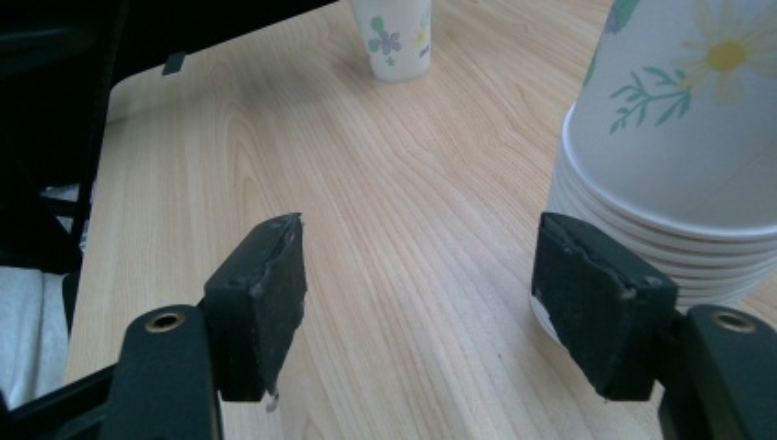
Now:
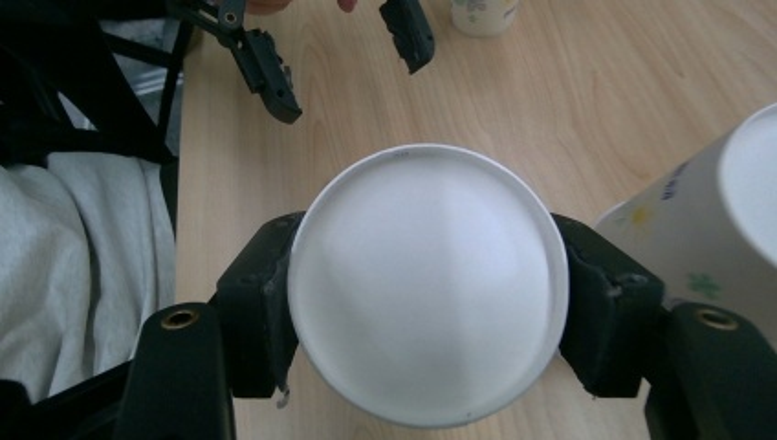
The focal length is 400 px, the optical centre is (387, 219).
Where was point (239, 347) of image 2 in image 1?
on the gripper
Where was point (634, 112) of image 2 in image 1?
[568, 107]
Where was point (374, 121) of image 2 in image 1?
[308, 166]
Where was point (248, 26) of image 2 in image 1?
[170, 115]
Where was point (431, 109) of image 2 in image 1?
[366, 143]
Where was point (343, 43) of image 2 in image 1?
[269, 109]
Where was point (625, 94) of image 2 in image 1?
[553, 95]
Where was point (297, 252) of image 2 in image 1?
moved
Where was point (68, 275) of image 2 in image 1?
out of view
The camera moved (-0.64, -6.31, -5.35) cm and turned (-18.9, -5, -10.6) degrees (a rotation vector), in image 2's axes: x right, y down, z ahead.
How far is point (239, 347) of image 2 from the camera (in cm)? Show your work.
Match in image 1: it moves with the camera, so can't triangulate
Depth by eye ≈ 7.0 cm
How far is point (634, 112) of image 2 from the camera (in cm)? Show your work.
Match in image 1: (568, 107)
Lens distortion: small
With the camera's turn undone = (568, 107) rotated by (18.9, 5, 10.6) degrees = (680, -16)
Disparity in y = -16 - 112 = -128 px
Pixels from centre = -16 - 219 = -235 px
Depth = (focal length * move down - pixels from centre * move ahead) / disparity = (400 * (-6.31) - (-235) * (-5.35)) / (-128) = (-2524 - 1257.25) / (-128) = -3781.25 / (-128) = 29.5 cm
